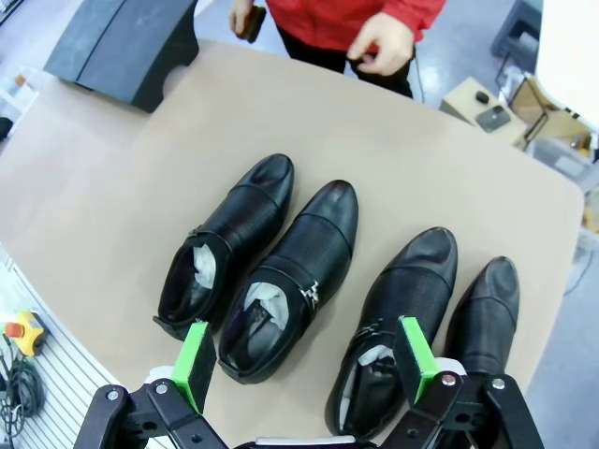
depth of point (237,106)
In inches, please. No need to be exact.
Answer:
Point (237,106) sits about 21in away.
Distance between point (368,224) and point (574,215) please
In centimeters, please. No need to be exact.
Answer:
The distance is about 33cm.
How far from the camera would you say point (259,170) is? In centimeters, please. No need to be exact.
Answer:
It's roughly 45cm from the lens.
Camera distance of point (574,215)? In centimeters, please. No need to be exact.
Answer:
Roughly 40cm.
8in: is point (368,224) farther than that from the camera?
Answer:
yep
